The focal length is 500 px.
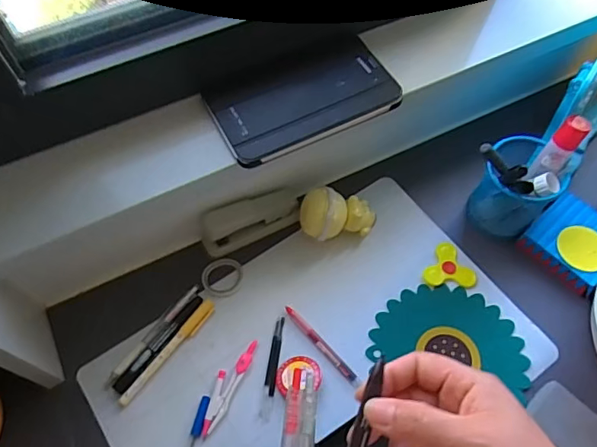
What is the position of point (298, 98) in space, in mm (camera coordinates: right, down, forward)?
(0, -134, 534)

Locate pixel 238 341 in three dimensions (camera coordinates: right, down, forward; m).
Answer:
(-0.067, 0.132, 0.557)

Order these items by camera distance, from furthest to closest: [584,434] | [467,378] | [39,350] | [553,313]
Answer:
1. [553,313]
2. [39,350]
3. [584,434]
4. [467,378]

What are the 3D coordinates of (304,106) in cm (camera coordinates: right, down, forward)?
(0.7, -12.3, 52.7)

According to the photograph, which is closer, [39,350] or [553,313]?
[39,350]

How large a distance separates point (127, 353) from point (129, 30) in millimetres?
338

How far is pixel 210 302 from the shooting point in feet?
1.893

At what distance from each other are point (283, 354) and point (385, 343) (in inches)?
4.54

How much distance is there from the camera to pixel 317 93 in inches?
21.16

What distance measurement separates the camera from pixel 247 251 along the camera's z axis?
24.17 inches

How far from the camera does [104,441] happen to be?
1.683ft

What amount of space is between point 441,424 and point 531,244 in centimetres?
39.4

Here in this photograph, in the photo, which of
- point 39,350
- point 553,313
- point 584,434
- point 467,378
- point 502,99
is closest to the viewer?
point 467,378

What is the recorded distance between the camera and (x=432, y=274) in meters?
0.596

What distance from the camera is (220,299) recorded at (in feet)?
1.903

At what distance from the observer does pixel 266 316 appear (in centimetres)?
57.1

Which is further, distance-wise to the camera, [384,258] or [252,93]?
[384,258]

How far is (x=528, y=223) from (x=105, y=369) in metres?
0.510

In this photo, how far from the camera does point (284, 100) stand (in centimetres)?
53.3

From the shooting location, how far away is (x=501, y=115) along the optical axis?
31.04 inches

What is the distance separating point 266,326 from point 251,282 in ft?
0.188

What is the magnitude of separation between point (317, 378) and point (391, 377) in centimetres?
23.2

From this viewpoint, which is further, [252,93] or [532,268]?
[532,268]
